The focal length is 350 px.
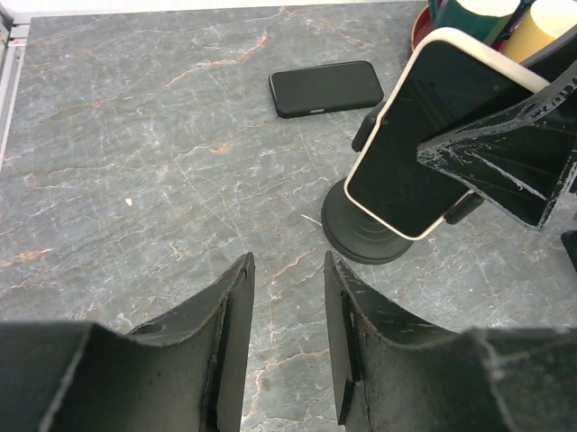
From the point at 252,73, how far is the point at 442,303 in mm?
388

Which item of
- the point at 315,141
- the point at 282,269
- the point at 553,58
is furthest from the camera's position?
the point at 315,141

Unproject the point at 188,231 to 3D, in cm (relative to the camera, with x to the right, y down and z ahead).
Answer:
(-11.8, 1.6, 39.8)

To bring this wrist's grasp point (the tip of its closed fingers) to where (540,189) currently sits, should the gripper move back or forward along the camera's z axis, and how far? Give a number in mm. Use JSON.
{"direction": "forward", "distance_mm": 19}

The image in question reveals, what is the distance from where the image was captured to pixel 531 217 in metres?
0.179

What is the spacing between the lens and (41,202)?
1.314 feet

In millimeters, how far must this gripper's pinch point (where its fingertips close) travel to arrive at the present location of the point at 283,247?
248

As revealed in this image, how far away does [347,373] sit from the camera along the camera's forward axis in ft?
0.261

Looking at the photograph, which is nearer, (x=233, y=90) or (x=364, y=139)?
(x=364, y=139)

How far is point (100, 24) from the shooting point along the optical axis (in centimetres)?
52.1

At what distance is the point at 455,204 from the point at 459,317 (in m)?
0.182

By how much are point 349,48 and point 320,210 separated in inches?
10.92

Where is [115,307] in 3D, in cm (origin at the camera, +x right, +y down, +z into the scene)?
(-18.2, 9.2, 35.9)

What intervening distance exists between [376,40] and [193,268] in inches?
17.12

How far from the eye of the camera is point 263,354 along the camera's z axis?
350mm

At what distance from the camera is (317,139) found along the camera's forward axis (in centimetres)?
45.9

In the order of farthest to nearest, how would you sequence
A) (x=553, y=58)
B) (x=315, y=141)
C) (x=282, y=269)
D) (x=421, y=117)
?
(x=315, y=141) > (x=282, y=269) > (x=421, y=117) > (x=553, y=58)

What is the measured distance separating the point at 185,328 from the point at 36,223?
1.352ft

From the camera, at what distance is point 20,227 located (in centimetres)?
38.7

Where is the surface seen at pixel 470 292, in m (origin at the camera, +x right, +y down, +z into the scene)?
(0.195, 0.083, 0.389)

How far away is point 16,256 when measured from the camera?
37.4 centimetres

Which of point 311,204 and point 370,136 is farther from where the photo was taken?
point 311,204

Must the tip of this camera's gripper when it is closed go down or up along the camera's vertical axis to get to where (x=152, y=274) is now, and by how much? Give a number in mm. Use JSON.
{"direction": "down", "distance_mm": 43}

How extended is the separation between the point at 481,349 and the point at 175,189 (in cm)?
41.8

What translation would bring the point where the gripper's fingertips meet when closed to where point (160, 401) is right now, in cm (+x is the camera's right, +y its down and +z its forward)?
(-1.8, 0.9, -9.8)

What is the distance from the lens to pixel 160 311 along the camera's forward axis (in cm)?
36.1

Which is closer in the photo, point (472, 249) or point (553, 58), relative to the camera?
point (553, 58)
